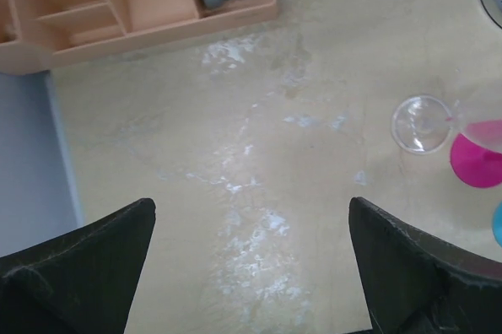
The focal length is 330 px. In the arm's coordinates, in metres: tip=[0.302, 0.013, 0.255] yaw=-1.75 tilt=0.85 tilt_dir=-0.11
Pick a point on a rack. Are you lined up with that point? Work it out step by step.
Rack: pixel (71, 6)
Going straight down, the gripper lands at: (276, 174)
Error right in the image: about -0.219 m
Error up in the image: about 0.183 m
Image right, in the arm's axes = (cos(yaw), sin(yaw)) = (cos(-1.75), sin(-1.75)) = (-0.178, -0.984)
Image up, in the arm's axes = (-sin(yaw), cos(yaw)) = (0.984, -0.178)
Move = error right * image right + error up * image up = -0.219 * (-0.178, -0.984) + 0.183 * (0.984, -0.178) = (0.219, 0.183) m
New position = tip + move = (0.302, 0.013) + (0.219, 0.183) = (0.521, 0.196) m
Distance to move = sqrt(0.219^2 + 0.183^2) = 0.285 m
Lined up (within 0.02 m)? 0.285 >= 0.02, so no
